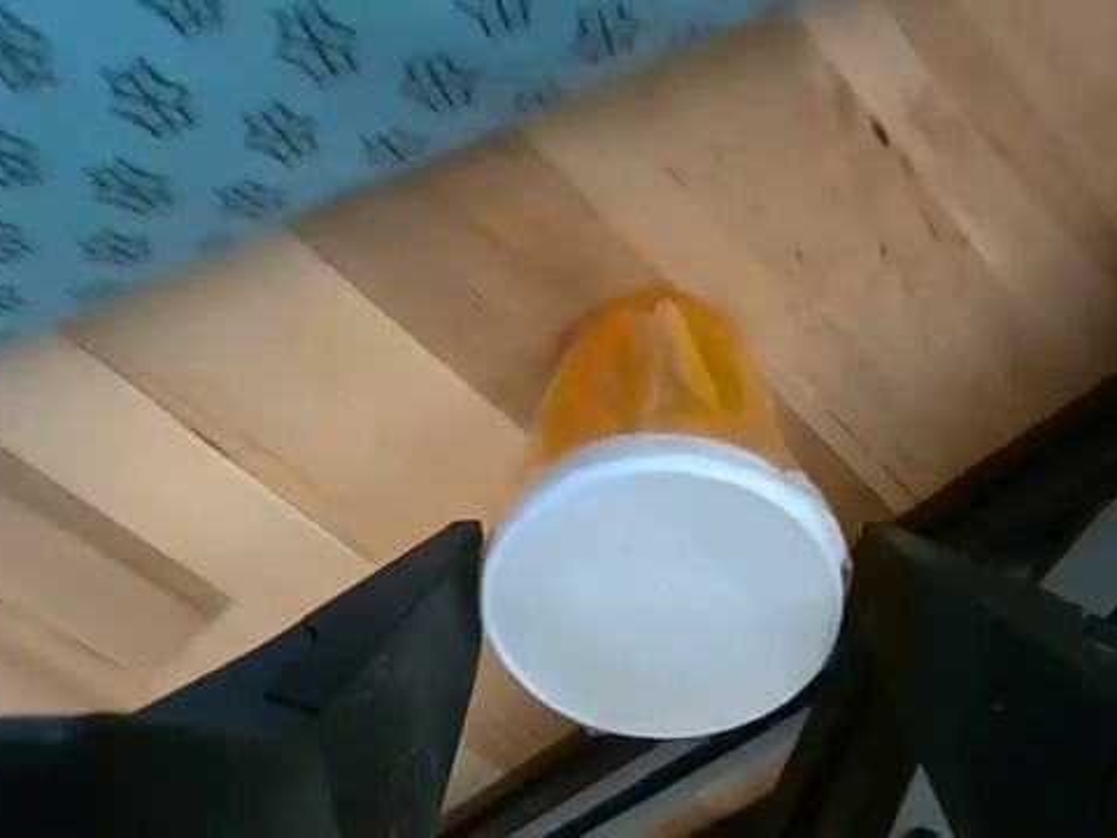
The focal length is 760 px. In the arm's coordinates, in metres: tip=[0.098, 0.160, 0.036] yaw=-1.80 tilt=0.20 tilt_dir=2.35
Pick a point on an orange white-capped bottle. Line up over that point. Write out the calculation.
Orange white-capped bottle: pixel (662, 559)
Where the gripper would land: (685, 553)
Error right in the picture ≈ -0.002 m
Error up in the picture ≈ 0.010 m
Picture right, in the arm's axes = (cos(yaw), sin(yaw)) = (cos(-1.80), sin(-1.80)) = (-0.227, -0.974)
Picture up, in the arm's axes = (-sin(yaw), cos(yaw)) = (0.974, -0.227)
Move = error right × picture right + error up × picture up = -0.002 × (-0.227, -0.974) + 0.010 × (0.974, -0.227) = (0.010, 0.000) m
Target = tip + move = (0.098, 0.160) + (0.010, 0.000) = (0.108, 0.160) m
Length of the move = √(0.010² + 0.000²) = 0.010 m
Lined up before the move (within 0.02 m)? 0.010 < 0.02, so yes
